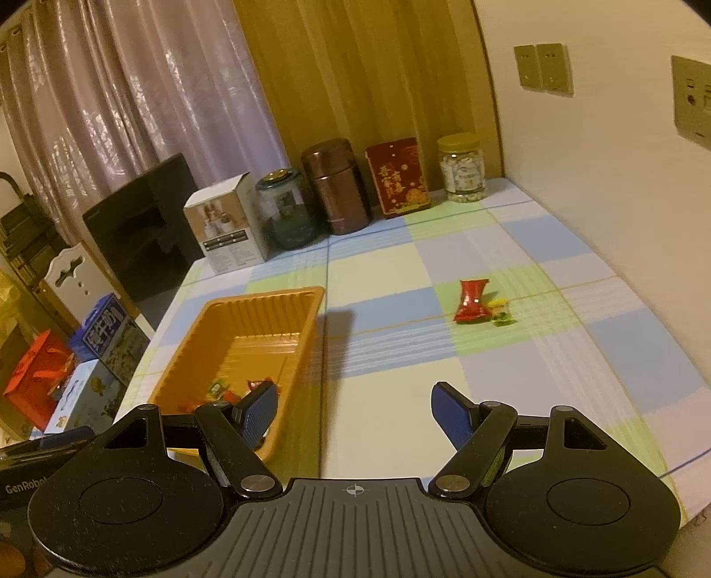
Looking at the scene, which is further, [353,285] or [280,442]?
[353,285]

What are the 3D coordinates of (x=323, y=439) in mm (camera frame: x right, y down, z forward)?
(-33, 145, 347)

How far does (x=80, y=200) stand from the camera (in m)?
1.44

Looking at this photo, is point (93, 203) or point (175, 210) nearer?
point (175, 210)

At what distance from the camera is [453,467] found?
6.2 centimetres

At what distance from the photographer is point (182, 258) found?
0.91 meters

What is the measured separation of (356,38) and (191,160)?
124.2 cm

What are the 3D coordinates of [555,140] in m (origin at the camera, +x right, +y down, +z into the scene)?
(0.361, -0.299, 0.455)

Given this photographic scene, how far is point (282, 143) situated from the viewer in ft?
2.21

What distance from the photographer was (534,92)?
0.45 m

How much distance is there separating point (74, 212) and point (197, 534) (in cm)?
234.4

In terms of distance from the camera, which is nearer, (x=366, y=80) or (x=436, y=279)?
(x=436, y=279)

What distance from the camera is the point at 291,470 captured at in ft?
1.07

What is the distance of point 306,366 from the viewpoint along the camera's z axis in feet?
1.31

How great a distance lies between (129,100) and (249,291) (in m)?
1.47

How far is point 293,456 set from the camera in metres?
0.34

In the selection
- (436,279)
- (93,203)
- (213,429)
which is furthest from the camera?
(93,203)

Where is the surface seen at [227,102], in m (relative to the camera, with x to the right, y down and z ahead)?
(-0.592, -0.973, 1.270)

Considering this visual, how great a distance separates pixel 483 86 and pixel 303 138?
0.44 metres

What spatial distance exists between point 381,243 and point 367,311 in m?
0.20

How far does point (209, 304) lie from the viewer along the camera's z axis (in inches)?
20.02

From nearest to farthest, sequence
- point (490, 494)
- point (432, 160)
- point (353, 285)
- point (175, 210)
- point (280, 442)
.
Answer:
point (490, 494) → point (280, 442) → point (353, 285) → point (432, 160) → point (175, 210)

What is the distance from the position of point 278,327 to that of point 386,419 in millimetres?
238
